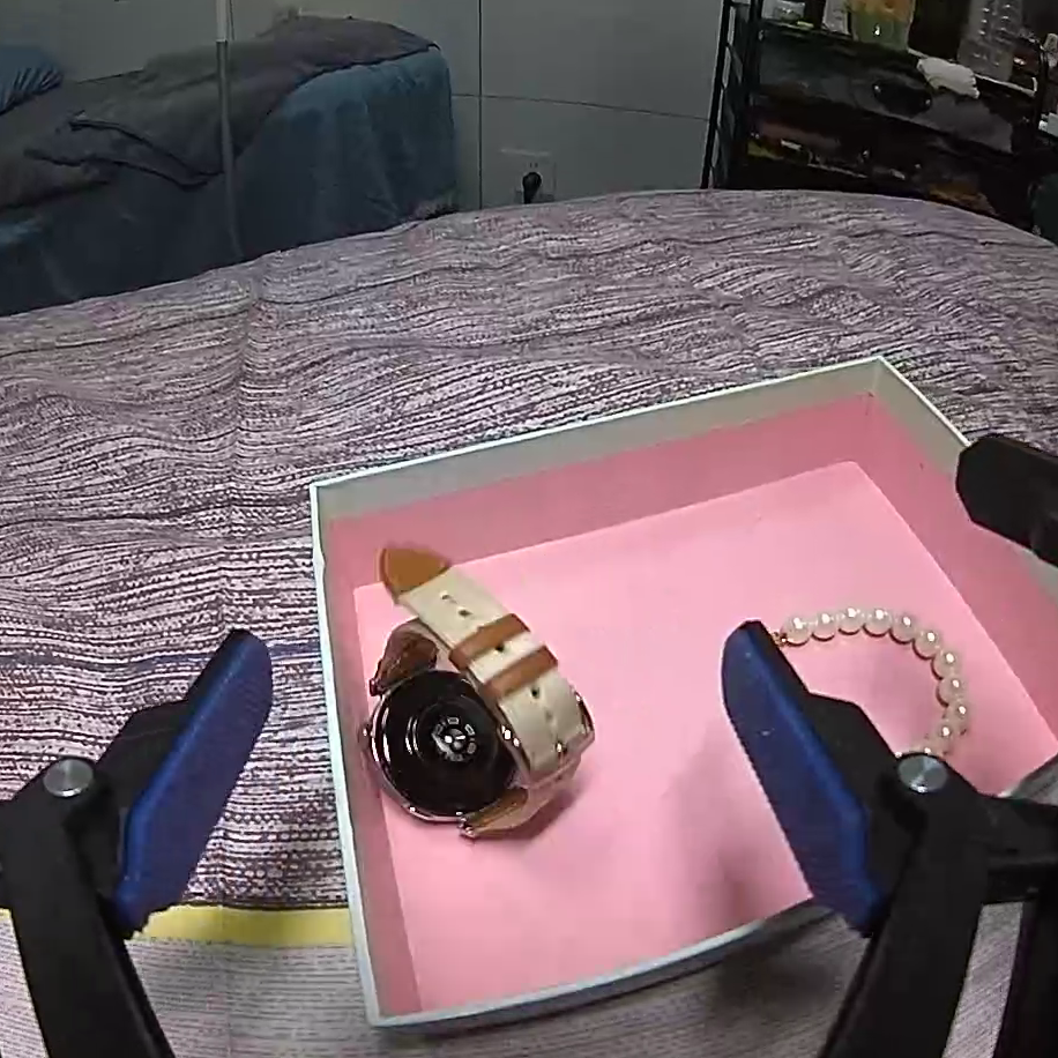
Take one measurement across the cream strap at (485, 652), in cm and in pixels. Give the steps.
Physical size ≈ 1.7 cm
Edges: (460, 672), (524, 625)
Apparent size = √((524 - 460)² + (672 - 625)²) = 79 px
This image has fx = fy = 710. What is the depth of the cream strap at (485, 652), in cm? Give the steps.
Distance = focal length × physical size / apparent size = 710 × 1.7 / 79 = 15.3 cm
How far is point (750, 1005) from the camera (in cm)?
12.1
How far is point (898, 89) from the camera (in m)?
0.590
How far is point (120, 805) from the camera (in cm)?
6.8
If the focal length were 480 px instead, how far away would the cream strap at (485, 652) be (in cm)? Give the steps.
Distance = focal length × physical size / apparent size = 480 × 1.7 / 79 = 10.3 cm
